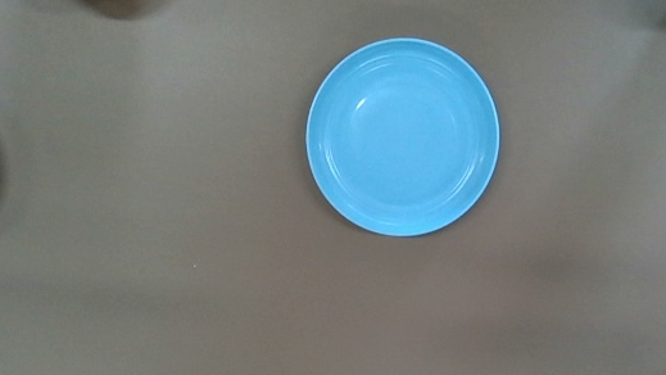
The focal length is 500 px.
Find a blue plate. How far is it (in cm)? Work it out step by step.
Position in the image: (402, 125)
Endpoints: (402, 39), (402, 235)
Apparent span = 235 − 39 = 196 px
Physical span ≈ 20.1 cm
Distance from the camera = focal length × physical span / apparent span = 500 × 20.1 / 196 = 51.3 cm
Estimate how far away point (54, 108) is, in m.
0.524
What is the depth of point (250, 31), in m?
0.506
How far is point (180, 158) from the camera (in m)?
0.538
